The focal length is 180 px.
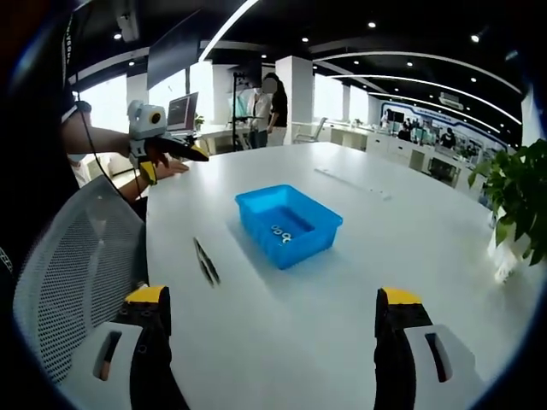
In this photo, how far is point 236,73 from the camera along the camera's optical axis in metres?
1.536

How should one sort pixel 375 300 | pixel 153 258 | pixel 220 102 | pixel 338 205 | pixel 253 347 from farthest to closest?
pixel 220 102 > pixel 338 205 > pixel 153 258 > pixel 375 300 > pixel 253 347

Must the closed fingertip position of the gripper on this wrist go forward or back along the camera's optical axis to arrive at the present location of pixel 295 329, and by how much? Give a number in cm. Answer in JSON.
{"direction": "forward", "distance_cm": 4.3}

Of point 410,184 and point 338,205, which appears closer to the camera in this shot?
point 338,205

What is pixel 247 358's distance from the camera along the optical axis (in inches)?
5.38

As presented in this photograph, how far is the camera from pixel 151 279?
213mm

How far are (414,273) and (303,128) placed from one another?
3891mm

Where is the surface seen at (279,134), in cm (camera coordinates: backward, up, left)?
(-215.8, 95.0, -4.8)

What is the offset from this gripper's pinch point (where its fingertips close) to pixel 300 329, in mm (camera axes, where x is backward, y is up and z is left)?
(-43, -72, -24)

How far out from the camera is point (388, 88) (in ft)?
13.820

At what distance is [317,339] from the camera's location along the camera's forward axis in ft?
0.511

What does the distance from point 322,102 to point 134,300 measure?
5.385 meters

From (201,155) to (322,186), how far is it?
346 mm

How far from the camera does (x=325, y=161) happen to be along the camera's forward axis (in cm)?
77.5

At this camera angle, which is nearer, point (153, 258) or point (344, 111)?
point (153, 258)

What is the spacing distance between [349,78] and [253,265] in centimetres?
622.1

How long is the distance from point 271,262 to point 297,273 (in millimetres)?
44

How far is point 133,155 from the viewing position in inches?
10.52

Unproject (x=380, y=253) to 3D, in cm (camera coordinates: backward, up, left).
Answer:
(-26.8, -7.5, -18.2)

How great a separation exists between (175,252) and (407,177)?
0.884 meters

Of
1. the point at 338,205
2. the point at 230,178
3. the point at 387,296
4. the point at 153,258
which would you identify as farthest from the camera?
the point at 230,178

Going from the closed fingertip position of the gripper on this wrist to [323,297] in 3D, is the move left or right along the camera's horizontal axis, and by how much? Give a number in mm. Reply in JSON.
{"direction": "right", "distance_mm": 57}

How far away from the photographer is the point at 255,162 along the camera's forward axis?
2.397 feet

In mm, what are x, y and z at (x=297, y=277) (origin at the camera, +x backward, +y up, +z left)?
(-237, -94, -30)

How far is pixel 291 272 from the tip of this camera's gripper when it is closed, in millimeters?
123

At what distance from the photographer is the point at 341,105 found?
4.595 meters

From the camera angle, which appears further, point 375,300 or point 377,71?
point 377,71
